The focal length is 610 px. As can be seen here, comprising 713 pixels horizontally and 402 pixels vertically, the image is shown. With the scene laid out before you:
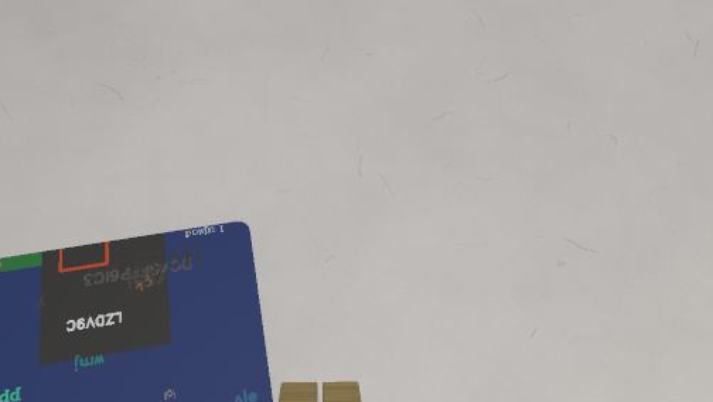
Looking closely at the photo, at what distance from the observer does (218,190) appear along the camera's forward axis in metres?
0.172

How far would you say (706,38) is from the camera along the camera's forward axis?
20.6 cm

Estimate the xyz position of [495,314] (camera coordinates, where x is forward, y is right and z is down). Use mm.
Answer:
(160, 36, 29)

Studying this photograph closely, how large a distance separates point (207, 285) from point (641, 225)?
0.120 meters

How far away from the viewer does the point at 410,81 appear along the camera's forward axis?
0.192 m

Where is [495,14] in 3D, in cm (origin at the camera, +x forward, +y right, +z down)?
(20.6, 4.6, -6.1)

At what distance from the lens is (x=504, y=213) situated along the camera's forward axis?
0.173m

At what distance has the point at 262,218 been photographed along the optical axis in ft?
0.553

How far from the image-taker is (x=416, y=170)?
178mm

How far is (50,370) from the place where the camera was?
0.479 ft

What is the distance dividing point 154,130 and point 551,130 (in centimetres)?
11.8

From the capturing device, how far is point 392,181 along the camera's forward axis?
0.577ft
